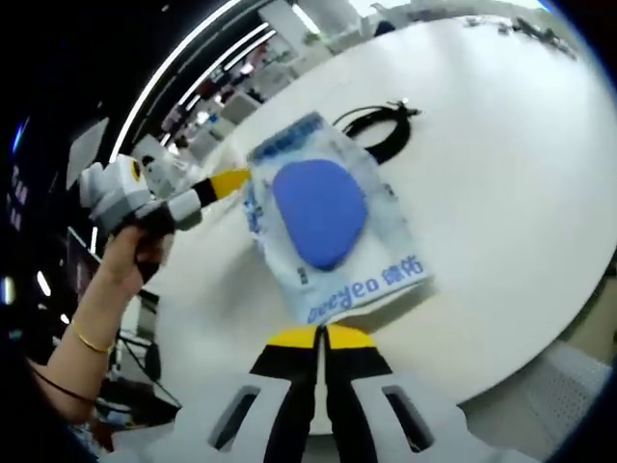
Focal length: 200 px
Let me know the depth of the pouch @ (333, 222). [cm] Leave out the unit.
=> 15.7
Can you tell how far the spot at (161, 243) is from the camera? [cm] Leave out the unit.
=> 17.6
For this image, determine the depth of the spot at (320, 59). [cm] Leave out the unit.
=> 217.8
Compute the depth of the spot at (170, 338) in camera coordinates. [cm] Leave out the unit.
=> 30.6
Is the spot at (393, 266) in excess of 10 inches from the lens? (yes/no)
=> no
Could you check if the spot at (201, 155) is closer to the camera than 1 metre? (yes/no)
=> no
